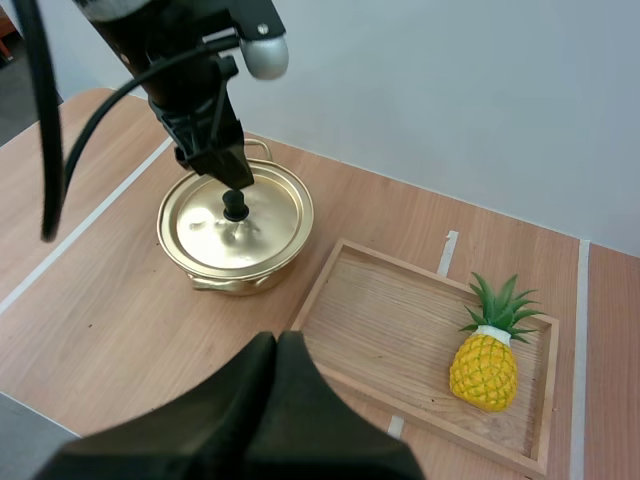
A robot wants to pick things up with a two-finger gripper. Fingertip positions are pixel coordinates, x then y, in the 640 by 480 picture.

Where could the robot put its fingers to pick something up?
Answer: [[454, 330], [529, 345]]

